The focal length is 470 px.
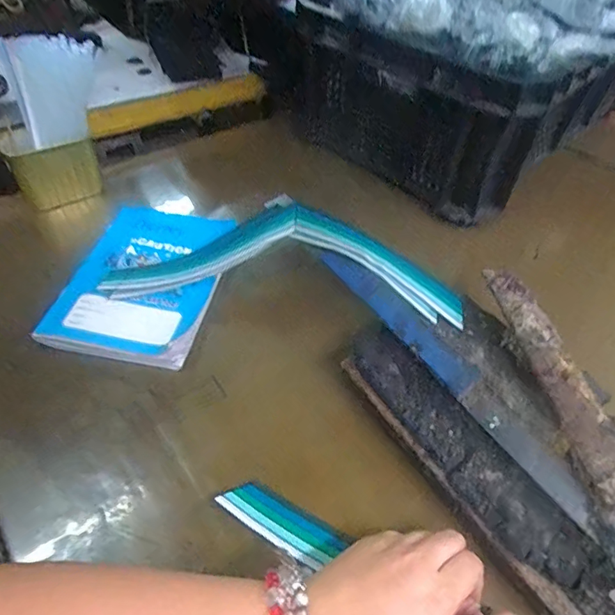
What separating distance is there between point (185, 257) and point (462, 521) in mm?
377

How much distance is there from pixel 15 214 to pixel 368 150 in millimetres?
488

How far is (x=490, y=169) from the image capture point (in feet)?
1.840

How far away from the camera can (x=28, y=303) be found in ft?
2.428

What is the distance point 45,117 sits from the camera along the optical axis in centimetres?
60.0

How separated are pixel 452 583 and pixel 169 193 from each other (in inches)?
26.10

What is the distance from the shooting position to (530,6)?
0.592 meters

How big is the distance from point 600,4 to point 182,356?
62.6cm

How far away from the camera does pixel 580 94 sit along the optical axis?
57.9 centimetres

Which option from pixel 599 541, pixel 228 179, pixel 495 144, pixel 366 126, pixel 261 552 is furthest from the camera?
pixel 228 179

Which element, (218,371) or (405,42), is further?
(405,42)

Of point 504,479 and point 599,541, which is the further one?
point 504,479

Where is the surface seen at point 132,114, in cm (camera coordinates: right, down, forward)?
(-26.9, -29.6, 71.4)

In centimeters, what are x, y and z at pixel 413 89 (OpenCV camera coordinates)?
(13.7, -28.1, 60.1)

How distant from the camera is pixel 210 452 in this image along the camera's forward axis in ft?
1.280

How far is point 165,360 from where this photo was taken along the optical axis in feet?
1.451

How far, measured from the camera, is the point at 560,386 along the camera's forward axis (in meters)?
0.357

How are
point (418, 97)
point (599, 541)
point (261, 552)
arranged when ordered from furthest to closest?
1. point (418, 97)
2. point (261, 552)
3. point (599, 541)

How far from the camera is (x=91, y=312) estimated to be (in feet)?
1.529

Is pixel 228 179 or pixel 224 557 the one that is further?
pixel 228 179

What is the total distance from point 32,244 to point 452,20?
2.025ft

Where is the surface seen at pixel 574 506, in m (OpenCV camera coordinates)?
(0.178, 0.133, 0.312)

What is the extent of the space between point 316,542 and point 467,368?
0.587 ft
